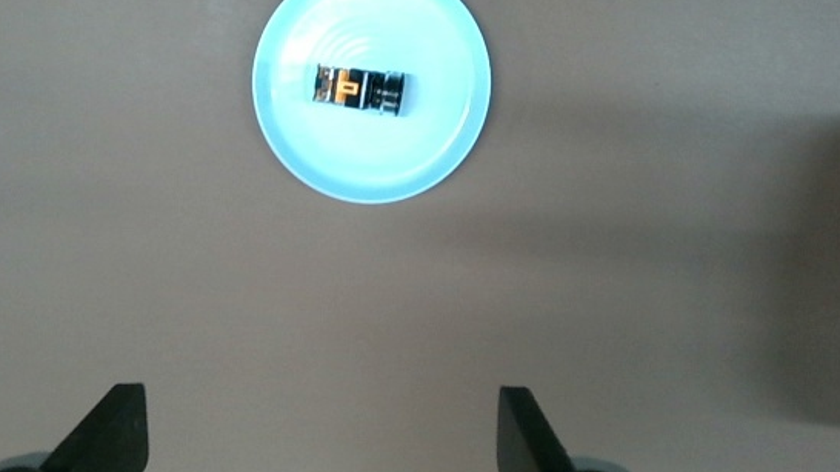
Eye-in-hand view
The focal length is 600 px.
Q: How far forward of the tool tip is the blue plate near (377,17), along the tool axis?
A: 12.3 in
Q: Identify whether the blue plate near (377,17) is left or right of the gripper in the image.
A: right
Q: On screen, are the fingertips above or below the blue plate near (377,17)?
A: below
